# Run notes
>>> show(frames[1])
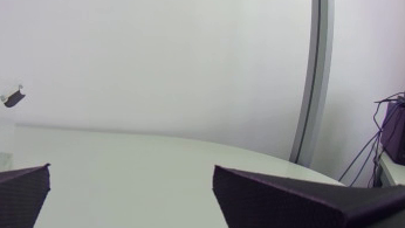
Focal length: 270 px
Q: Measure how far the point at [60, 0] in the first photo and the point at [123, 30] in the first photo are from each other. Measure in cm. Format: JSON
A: {"answer_cm": 21.1}
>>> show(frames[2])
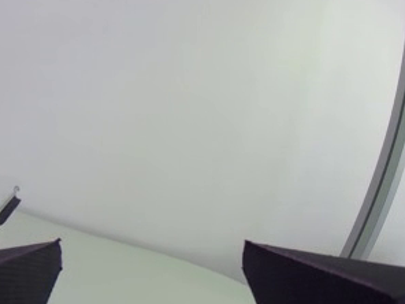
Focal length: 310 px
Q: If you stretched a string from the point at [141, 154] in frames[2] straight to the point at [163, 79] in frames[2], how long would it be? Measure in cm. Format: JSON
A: {"answer_cm": 19.2}
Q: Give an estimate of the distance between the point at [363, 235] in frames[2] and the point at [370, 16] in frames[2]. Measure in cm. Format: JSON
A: {"answer_cm": 65.6}
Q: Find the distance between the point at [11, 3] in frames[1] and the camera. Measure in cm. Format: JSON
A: {"answer_cm": 58.0}
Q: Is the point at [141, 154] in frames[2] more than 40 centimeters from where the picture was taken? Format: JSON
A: {"answer": true}
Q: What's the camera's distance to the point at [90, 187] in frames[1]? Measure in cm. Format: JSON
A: {"answer_cm": 43.8}
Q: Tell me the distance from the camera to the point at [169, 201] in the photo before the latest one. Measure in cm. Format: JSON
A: {"answer_cm": 44.7}
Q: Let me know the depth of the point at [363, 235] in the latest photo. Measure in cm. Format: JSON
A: {"answer_cm": 63.3}
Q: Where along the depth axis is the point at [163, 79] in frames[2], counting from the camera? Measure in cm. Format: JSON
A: {"answer_cm": 73.5}
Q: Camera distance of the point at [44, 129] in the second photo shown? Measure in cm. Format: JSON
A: {"answer_cm": 69.7}
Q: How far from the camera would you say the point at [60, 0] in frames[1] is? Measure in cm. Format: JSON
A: {"answer_cm": 63.5}
